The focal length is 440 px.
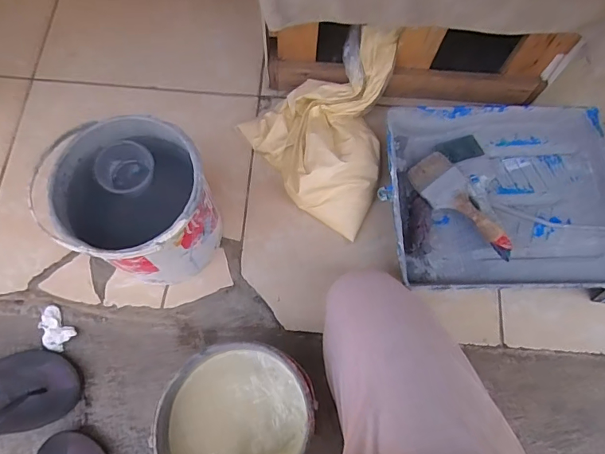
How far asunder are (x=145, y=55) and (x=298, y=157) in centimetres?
36.2

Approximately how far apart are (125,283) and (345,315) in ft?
1.09

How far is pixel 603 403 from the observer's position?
2.191ft

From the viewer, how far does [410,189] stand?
67.9 cm

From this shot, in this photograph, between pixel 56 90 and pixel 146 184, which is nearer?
pixel 146 184

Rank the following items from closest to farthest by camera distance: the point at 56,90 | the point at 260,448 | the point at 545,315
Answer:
the point at 260,448 < the point at 545,315 < the point at 56,90

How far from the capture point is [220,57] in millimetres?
804

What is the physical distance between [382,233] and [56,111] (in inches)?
22.46

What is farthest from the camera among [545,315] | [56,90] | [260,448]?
[56,90]

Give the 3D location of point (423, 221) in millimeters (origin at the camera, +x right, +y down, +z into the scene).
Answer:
(179, -9, 655)

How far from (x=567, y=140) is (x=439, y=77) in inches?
8.42

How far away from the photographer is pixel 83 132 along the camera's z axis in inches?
21.10

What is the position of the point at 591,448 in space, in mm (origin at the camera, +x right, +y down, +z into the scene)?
(426, 326, 653)

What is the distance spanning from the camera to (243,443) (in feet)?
1.77

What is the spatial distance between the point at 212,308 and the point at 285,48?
411 mm

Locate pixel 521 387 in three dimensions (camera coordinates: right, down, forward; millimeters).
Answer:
(331, 242, 670)

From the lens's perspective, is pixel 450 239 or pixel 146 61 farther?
pixel 146 61

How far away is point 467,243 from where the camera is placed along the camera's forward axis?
65.1cm

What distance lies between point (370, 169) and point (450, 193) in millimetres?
122

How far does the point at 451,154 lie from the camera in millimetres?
676

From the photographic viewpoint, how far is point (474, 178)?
0.66 metres

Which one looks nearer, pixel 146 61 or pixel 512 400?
pixel 512 400

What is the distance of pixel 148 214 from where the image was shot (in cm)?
65.5
